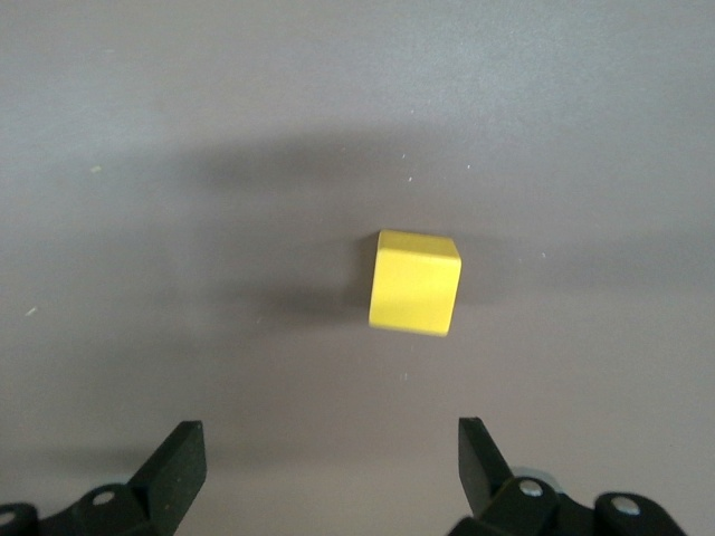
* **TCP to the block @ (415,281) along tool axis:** 10.1 cm
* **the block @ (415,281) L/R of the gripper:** right
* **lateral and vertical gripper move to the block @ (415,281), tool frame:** 4.5 cm right and 4.1 cm up
